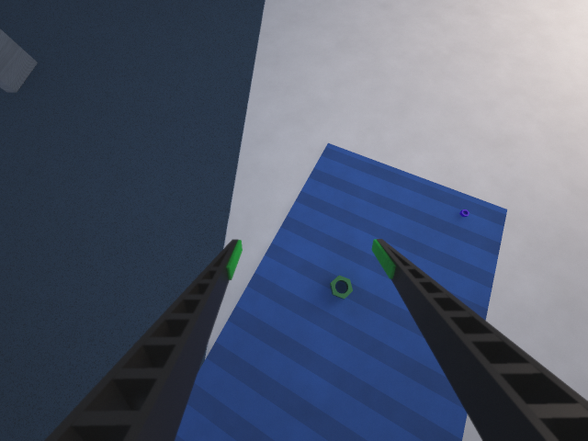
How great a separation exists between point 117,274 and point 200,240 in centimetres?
46.4

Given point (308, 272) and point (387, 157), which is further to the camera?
point (387, 157)

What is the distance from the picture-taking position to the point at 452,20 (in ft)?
1.599

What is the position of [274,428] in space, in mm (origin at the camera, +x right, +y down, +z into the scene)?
(-22, 232, 239)

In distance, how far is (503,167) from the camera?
34.6 centimetres

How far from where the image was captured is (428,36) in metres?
0.472

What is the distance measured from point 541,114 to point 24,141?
2641 mm

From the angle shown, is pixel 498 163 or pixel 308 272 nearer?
pixel 308 272

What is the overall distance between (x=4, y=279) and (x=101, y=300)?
59.7 centimetres

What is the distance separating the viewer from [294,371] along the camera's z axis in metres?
0.258

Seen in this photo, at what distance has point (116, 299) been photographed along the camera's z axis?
1101mm

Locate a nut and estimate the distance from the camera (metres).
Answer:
(345, 282), 0.282 metres

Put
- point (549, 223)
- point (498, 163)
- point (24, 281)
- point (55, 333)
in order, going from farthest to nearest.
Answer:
point (24, 281) > point (55, 333) > point (498, 163) > point (549, 223)

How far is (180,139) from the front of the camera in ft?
4.813

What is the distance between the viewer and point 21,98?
66.55 inches

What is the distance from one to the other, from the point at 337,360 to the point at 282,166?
0.291 meters

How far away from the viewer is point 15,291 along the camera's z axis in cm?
114.0

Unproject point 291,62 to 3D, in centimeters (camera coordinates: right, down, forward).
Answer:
(-0.5, -33.8, 46.1)
